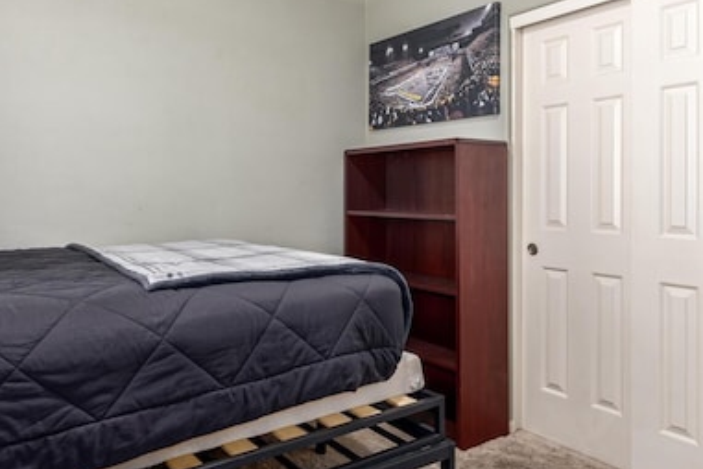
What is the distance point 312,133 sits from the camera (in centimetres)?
326

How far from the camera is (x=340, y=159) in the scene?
11.1ft

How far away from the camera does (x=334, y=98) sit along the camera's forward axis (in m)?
3.34

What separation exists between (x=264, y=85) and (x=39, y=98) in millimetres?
1184

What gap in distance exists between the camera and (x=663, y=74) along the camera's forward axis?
7.04 feet

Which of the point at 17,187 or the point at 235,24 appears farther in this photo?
the point at 235,24

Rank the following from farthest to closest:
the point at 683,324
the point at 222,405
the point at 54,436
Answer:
the point at 683,324, the point at 222,405, the point at 54,436

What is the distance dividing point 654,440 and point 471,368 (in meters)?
0.72

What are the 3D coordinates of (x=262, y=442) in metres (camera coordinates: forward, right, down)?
(1.56, -0.25, 0.58)

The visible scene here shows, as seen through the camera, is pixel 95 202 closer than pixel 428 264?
Yes

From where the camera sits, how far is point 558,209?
255 centimetres

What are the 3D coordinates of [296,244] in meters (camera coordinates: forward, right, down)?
(3.23, -0.34, 0.05)

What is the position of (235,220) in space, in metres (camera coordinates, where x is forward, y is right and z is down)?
(3.00, -0.66, -0.08)

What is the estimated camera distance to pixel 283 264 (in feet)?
5.84

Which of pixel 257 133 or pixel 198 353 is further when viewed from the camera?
pixel 257 133

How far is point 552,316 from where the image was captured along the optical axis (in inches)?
103

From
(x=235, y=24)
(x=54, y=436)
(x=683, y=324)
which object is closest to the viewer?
(x=54, y=436)

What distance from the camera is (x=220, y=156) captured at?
2.92m

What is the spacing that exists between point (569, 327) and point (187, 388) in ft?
6.01

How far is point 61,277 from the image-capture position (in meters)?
1.64

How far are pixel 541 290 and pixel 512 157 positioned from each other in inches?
25.1

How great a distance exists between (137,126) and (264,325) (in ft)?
5.38

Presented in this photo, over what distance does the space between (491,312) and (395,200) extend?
3.14ft
